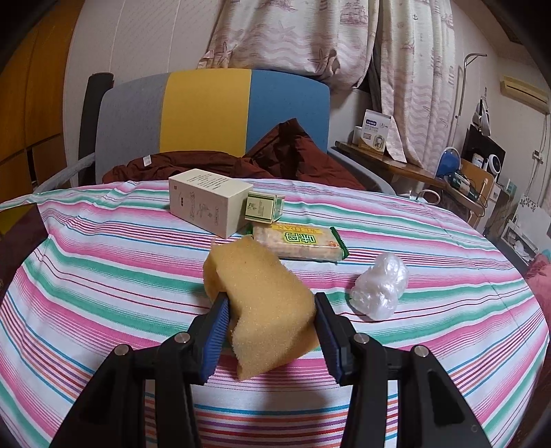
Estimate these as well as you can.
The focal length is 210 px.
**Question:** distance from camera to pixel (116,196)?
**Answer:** 28.9 centimeters

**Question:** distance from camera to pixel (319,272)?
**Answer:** 20.2 centimeters

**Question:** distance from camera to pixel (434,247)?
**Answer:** 27.4 centimeters

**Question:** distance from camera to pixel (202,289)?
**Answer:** 16.6 centimeters

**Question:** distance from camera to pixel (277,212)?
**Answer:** 23.2 centimeters

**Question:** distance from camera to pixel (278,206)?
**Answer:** 23.2 centimeters

